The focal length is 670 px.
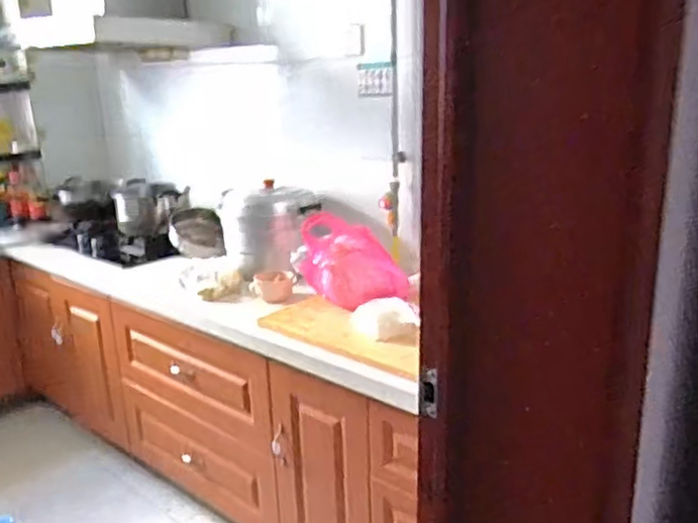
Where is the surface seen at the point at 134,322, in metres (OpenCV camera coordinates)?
(-0.657, 0.187, 2.049)

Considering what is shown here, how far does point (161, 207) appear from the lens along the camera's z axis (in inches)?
88.14

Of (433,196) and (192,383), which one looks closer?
(433,196)

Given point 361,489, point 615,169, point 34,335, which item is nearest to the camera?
point 615,169

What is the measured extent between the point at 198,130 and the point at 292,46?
0.477 metres

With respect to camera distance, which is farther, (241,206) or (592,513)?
(241,206)

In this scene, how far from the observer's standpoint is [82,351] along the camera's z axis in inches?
89.41

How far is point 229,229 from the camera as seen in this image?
2001 millimetres

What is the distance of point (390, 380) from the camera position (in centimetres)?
141.3

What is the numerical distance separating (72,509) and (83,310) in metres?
0.632

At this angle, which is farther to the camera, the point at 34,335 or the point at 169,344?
the point at 34,335

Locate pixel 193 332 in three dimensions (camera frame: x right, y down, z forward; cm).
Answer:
(-42.5, 19.4, 182.5)

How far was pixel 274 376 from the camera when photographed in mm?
1638

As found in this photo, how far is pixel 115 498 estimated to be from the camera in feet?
6.880

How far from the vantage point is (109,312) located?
2.170m

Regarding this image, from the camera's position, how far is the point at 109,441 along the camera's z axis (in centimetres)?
226.7

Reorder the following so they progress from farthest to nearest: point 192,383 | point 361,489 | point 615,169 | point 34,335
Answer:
1. point 34,335
2. point 192,383
3. point 361,489
4. point 615,169

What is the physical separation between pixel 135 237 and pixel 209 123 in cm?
52.9

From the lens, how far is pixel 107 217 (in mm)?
2461

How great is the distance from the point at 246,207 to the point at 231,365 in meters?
0.504

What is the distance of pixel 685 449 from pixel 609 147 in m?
0.450

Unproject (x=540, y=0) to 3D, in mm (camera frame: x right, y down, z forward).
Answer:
(201, -274, 699)

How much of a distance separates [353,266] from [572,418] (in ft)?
2.866
